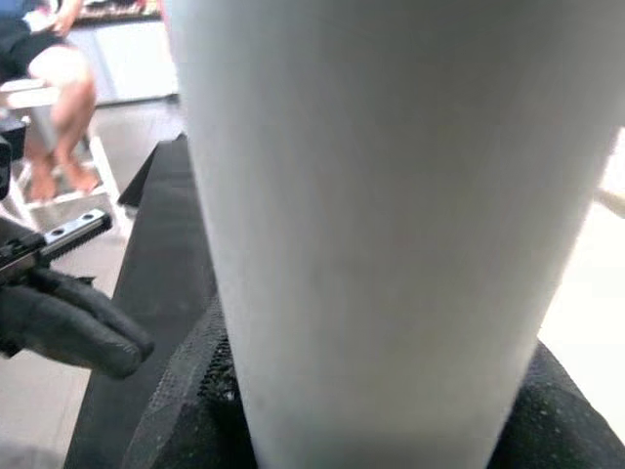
> From this vantage point, how far off is the point at (395, 296)?
About 5 cm
> From this vantage point, how far off is the point at (546, 406)?
About 6 cm
> From this vantage point, how far off is the point at (275, 166)?
About 4 cm
> From this vantage point, how far off is the point at (67, 298)?
About 18 cm
> From this vantage point, how far off is the point at (566, 419)?
About 6 cm
> From this vantage point, how far off is the point at (337, 350)?
About 5 cm
